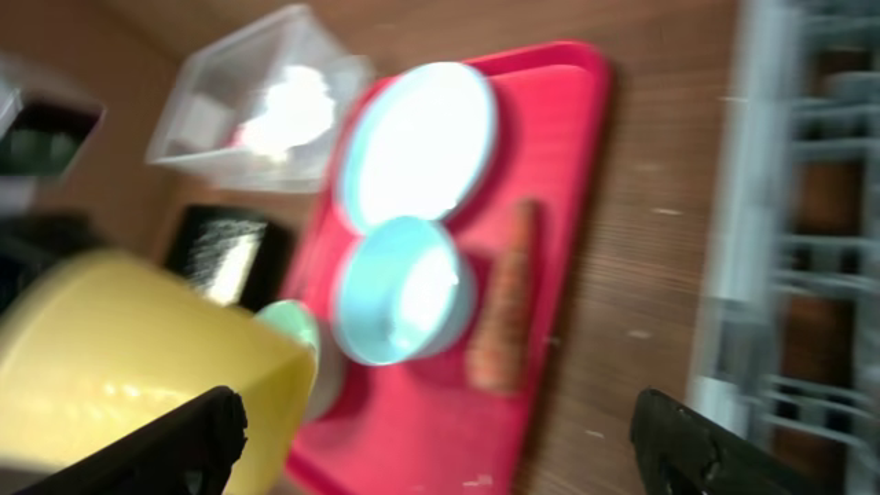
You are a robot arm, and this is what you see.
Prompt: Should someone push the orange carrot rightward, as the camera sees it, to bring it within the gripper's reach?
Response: no

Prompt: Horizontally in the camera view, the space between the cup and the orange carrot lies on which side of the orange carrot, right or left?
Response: left

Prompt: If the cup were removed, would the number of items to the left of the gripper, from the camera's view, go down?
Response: yes

